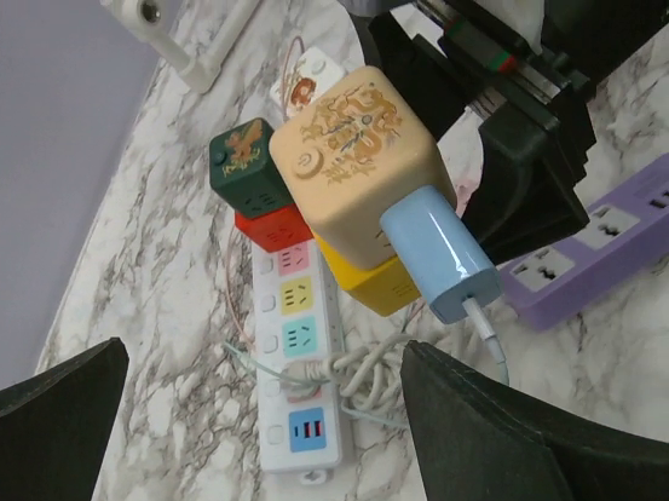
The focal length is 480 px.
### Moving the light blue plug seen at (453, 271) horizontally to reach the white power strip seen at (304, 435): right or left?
left

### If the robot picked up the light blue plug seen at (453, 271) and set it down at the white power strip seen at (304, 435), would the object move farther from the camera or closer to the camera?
farther

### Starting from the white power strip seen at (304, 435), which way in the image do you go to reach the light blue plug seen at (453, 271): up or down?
up

